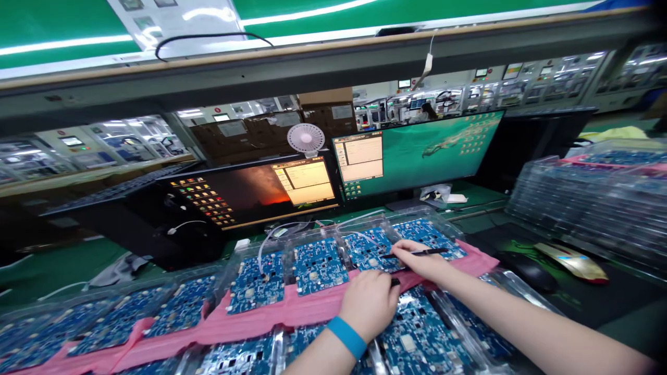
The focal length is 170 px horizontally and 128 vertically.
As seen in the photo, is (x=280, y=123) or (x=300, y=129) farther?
(x=280, y=123)

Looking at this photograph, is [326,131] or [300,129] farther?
[326,131]

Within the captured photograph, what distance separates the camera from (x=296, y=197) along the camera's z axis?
55.3cm

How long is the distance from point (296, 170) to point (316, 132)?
0.153m

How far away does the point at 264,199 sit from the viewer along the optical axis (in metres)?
0.531

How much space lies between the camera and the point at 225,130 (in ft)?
2.467

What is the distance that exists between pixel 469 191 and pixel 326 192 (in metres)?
0.655

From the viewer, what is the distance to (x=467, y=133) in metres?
0.525

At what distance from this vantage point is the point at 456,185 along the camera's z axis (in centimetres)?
81.3

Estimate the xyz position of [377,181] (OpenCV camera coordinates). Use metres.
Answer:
(0.131, -0.027, 0.585)

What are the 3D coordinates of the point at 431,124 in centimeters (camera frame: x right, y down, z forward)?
(26.7, -24.1, 48.3)

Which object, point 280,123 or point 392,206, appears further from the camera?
point 280,123

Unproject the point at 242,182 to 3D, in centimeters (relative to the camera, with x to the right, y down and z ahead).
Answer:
(-28.0, -1.9, 47.6)

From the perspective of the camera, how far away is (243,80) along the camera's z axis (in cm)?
38.0

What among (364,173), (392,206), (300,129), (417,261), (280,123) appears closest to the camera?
(417,261)

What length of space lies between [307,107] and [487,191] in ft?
3.125

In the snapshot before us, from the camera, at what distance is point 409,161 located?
55.4 centimetres

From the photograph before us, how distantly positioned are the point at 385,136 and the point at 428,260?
1.353 ft

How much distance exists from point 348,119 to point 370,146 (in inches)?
17.84

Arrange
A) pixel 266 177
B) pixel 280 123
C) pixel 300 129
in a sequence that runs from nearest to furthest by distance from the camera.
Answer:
pixel 300 129 → pixel 266 177 → pixel 280 123

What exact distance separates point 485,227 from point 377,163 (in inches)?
17.61

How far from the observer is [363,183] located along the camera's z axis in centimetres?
57.9

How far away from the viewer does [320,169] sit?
1.648ft
